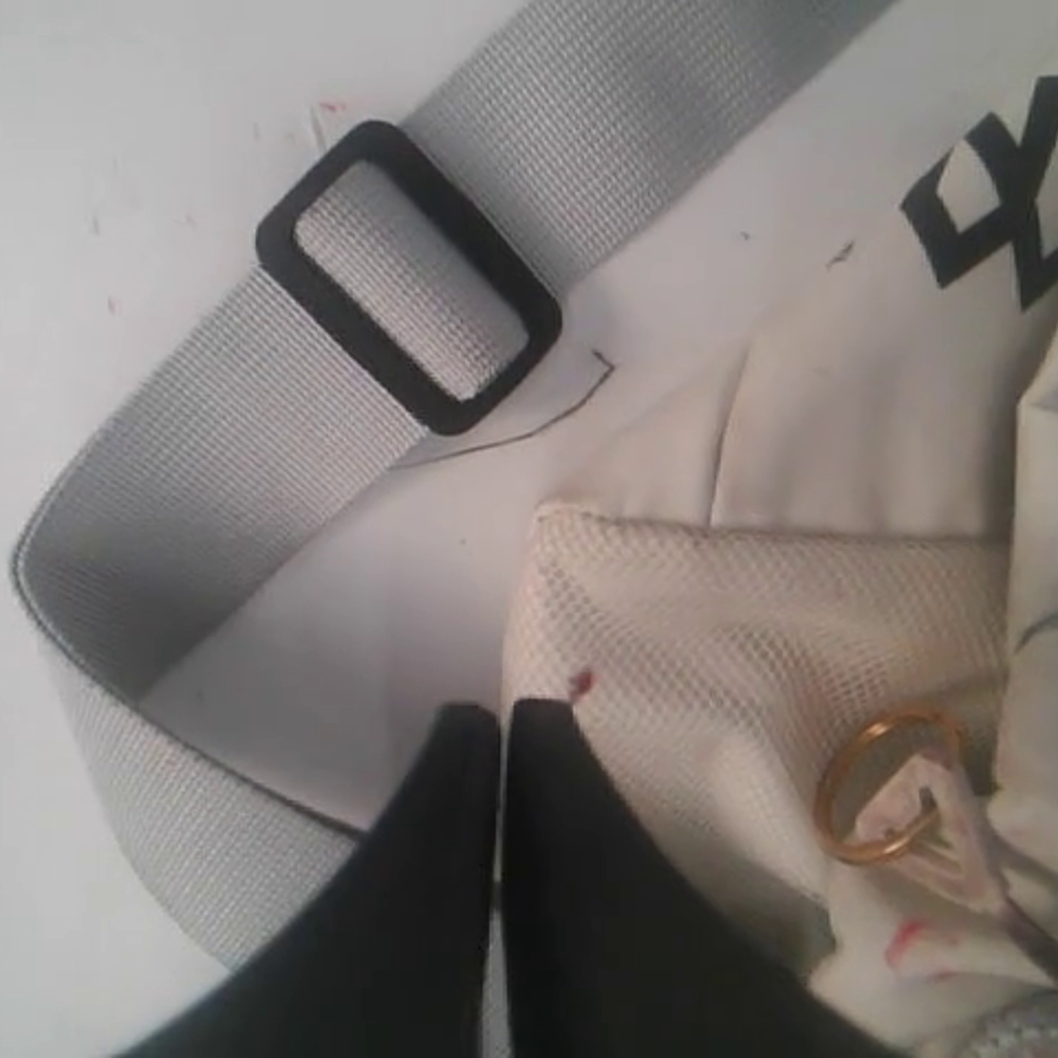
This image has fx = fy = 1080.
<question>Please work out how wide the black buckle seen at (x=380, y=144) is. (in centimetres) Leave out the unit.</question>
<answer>3.0</answer>
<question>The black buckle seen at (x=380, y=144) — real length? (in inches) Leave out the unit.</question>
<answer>1.8</answer>
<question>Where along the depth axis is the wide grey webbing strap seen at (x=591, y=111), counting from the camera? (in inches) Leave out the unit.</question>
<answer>6.7</answer>
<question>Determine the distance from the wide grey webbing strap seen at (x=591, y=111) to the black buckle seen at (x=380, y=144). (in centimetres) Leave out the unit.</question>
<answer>3.3</answer>
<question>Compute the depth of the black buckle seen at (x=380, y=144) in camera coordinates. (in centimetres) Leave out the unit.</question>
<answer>16.6</answer>
